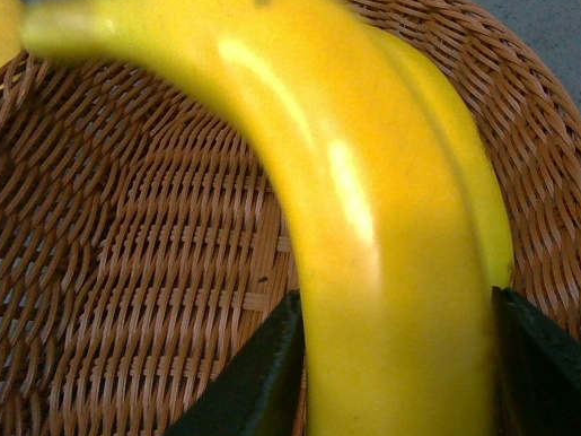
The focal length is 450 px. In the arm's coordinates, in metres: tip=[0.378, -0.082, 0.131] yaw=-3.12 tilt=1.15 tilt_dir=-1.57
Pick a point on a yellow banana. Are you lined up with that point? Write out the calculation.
Yellow banana: pixel (368, 215)
Spot straight below the gripper: (381, 299)
Error right in the picture ≈ -0.006 m
Error up in the picture ≈ 0.005 m
Picture right, in the arm's axes = (cos(yaw), sin(yaw)) = (cos(-3.12), sin(-3.12)) = (-1.000, -0.022)
Picture up, in the arm's axes = (-sin(yaw), cos(yaw)) = (0.022, -1.000)
Move = error right × picture right + error up × picture up = -0.006 × (-1.000, -0.022) + 0.005 × (0.022, -1.000) = (0.006, -0.005) m
New position = tip + move = (0.378, -0.082) + (0.006, -0.005) = (0.384, -0.087) m
Length of the move = √(0.006² + (-0.005)²) = 0.008 m
Lined up (within 0.02 m)? 0.008 < 0.02, so yes
